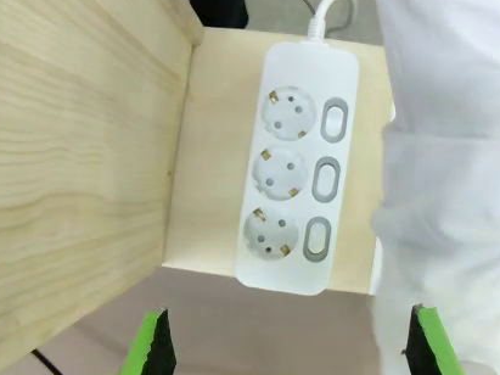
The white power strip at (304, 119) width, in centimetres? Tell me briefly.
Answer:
Measured across, the white power strip at (304, 119) comes to 6.8 cm.
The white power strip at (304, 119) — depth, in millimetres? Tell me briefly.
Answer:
The white power strip at (304, 119) has a depth from the camera of 304 mm.
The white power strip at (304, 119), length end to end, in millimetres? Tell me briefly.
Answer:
In real life, the white power strip at (304, 119) is about 180 mm long.
